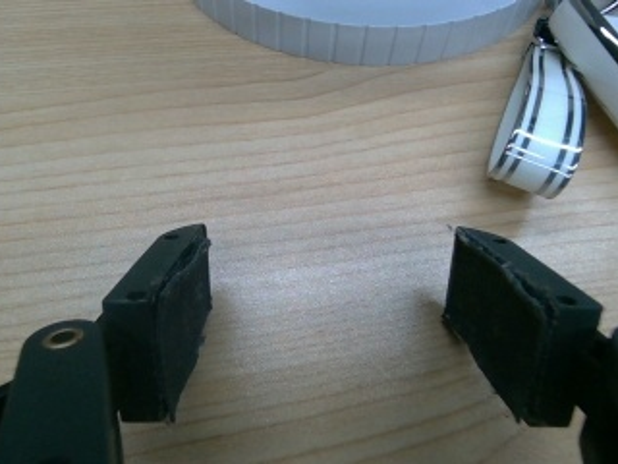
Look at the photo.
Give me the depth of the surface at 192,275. 7.9 centimetres
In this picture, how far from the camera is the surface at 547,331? 6.4 centimetres
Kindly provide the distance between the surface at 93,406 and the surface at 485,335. 6.7 centimetres
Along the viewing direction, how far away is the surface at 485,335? 8.0 centimetres
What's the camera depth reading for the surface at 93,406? 4.9 centimetres
